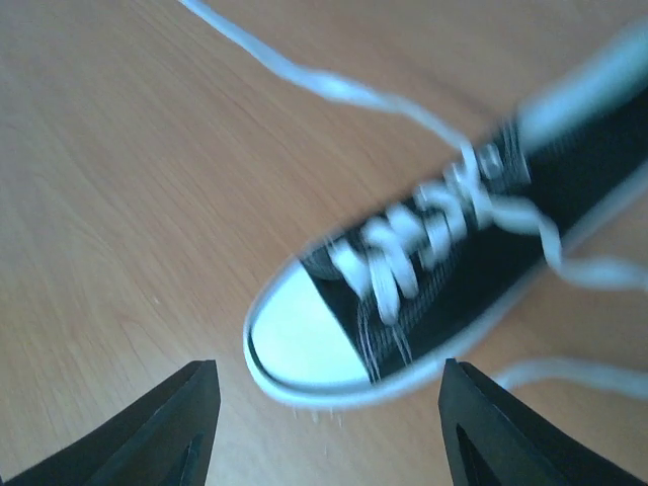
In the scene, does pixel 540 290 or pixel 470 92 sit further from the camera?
pixel 470 92

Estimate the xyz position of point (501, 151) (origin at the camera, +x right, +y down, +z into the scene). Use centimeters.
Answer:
(8.2, -4.2, 18.3)

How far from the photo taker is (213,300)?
26.2 centimetres

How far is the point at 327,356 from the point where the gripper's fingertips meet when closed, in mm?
100

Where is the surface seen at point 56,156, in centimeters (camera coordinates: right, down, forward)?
(-23.5, -7.5, 34.3)

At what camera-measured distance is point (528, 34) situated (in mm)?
259

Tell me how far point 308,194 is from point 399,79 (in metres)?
0.10

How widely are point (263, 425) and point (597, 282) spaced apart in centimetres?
20.0

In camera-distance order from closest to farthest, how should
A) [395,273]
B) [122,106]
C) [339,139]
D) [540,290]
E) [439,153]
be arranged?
[395,273] < [540,290] < [439,153] < [339,139] < [122,106]

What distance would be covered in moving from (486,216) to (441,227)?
0.02m

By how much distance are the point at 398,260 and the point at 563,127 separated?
0.10m

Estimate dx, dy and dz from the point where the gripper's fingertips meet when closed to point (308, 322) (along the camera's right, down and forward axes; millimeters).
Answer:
(-9, 6, 102)

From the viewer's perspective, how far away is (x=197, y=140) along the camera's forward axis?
1.004 ft

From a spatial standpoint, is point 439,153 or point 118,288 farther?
point 118,288

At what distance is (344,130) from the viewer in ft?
0.90

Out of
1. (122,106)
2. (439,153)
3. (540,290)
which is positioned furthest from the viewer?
(122,106)

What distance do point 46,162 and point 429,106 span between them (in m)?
0.33

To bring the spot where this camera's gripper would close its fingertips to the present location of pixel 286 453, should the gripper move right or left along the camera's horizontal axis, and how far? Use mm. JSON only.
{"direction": "left", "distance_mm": 23}

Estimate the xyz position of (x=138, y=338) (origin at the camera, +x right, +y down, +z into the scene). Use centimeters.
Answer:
(-12.7, 6.6, 26.9)

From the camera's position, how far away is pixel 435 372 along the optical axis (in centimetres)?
21.4

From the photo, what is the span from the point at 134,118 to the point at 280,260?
0.19m

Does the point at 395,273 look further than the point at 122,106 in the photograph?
No

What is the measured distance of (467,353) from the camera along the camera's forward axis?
0.21 meters

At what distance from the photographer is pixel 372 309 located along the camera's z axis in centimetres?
19.3

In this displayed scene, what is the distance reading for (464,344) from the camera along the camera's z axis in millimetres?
201

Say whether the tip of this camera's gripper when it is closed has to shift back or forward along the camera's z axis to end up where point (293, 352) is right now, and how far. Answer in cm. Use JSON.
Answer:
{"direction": "forward", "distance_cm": 10.1}

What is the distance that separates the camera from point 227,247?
0.890 ft
